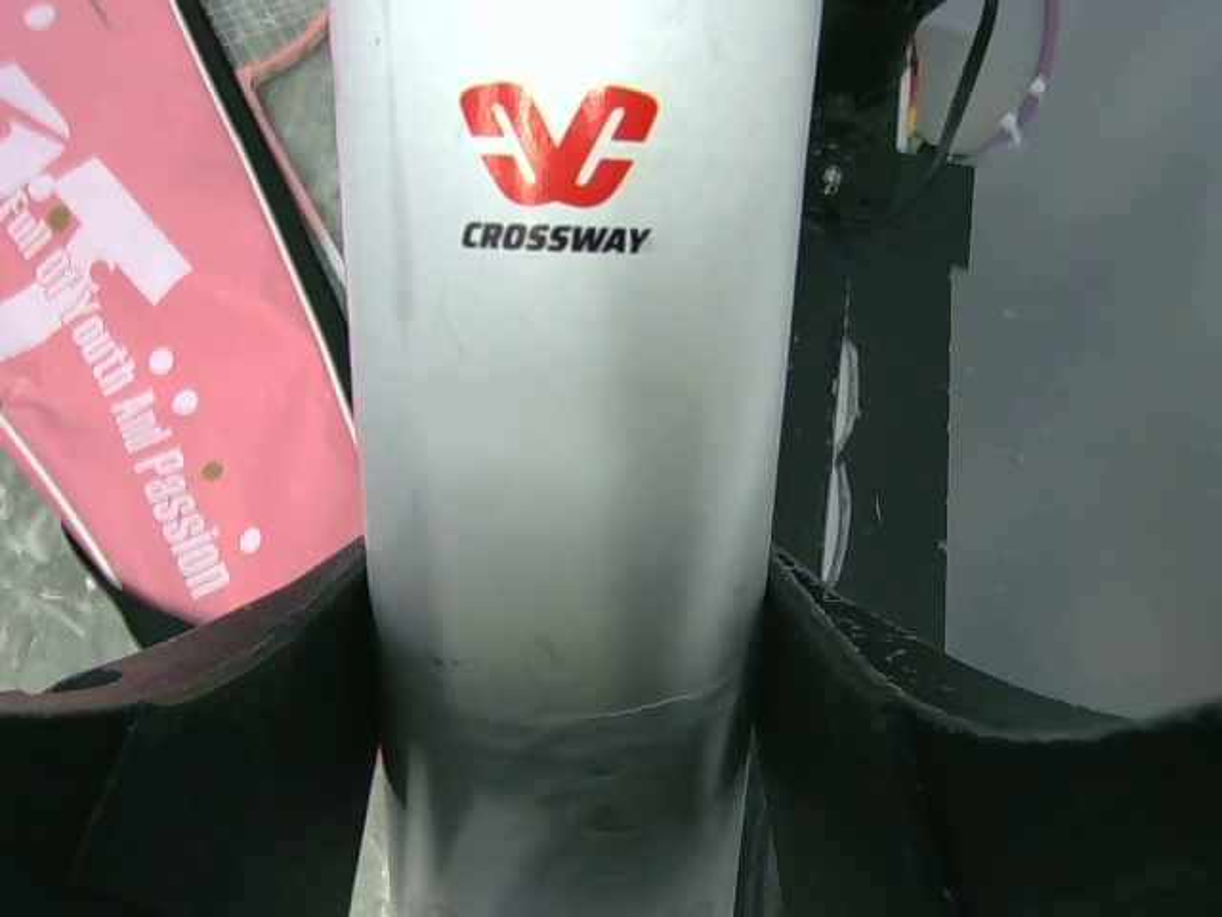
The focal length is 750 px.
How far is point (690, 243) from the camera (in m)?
0.083
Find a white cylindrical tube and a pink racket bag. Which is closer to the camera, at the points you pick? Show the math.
White cylindrical tube: pixel (569, 180), depth ≈ 7.8 cm
Pink racket bag: pixel (176, 415), depth ≈ 32.3 cm
Comparison: 7.8 < 32.3
Answer: white cylindrical tube
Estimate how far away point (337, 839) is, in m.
0.105
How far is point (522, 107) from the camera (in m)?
0.076
